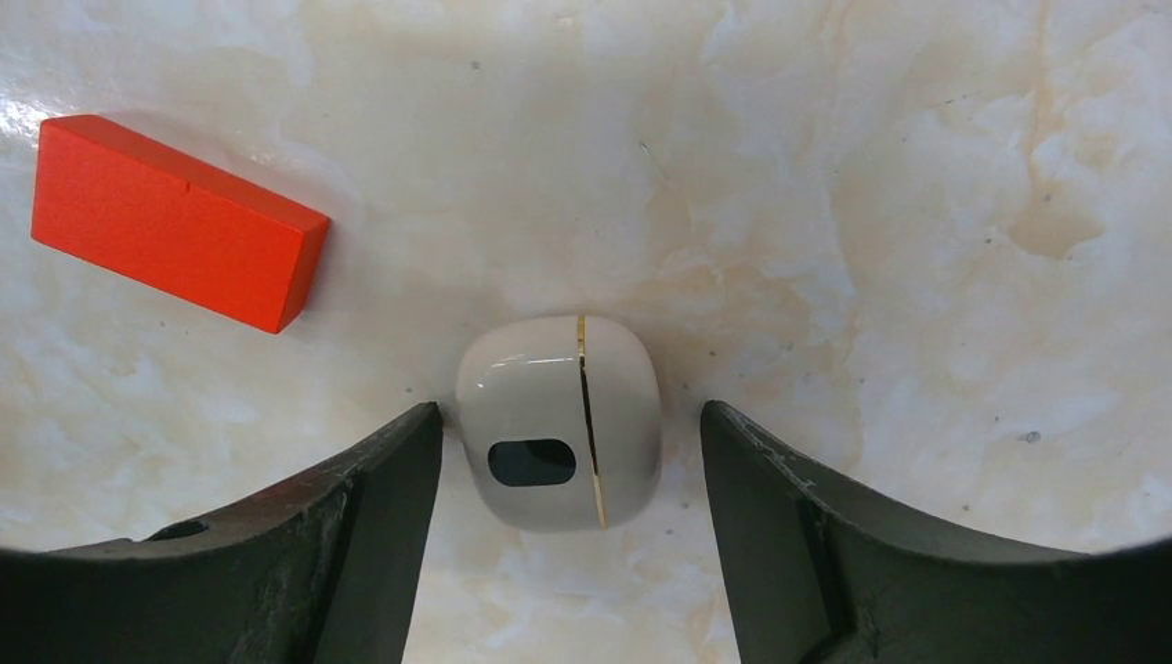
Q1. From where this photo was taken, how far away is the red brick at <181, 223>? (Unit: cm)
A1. 11.8

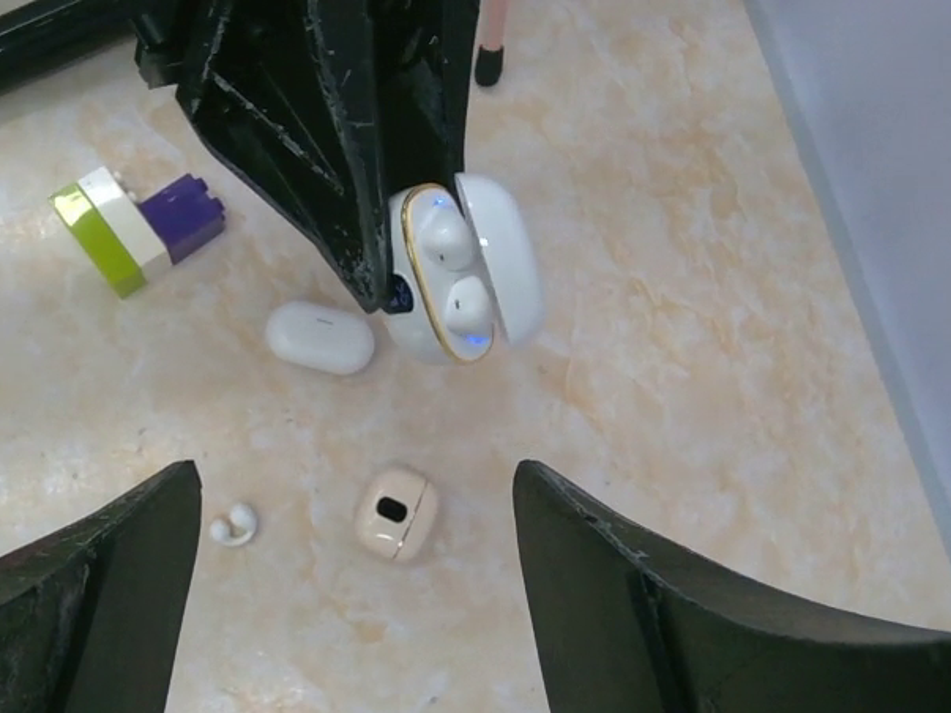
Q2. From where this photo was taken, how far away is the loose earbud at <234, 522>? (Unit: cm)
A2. 40.2

